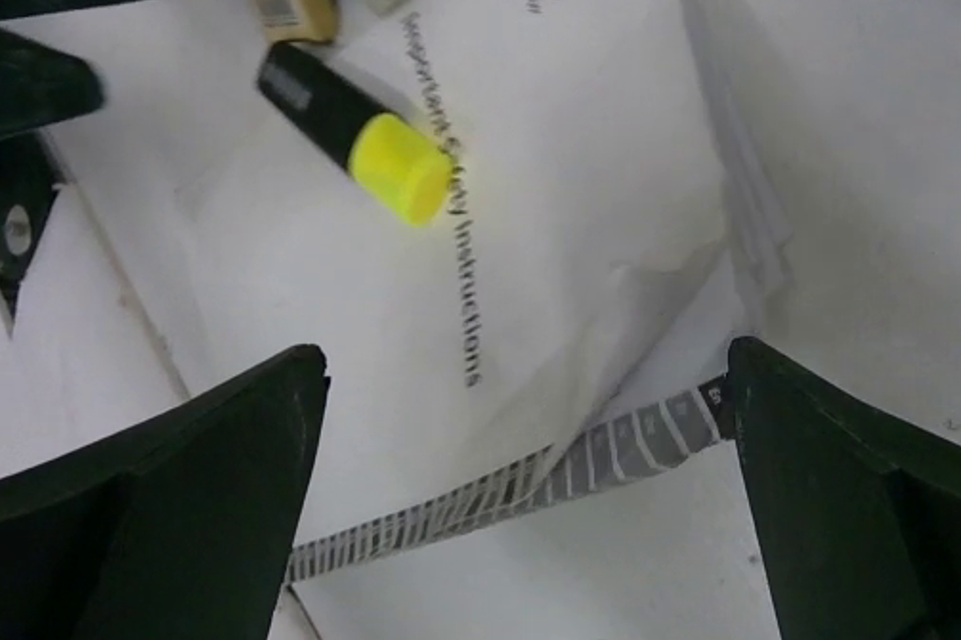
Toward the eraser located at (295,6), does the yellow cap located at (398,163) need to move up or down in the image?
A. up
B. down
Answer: A
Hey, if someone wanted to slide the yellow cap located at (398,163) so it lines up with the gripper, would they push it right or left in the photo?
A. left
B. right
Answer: B
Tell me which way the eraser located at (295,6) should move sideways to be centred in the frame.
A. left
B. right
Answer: B
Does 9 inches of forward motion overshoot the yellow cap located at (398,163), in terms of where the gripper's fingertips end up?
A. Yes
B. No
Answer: A
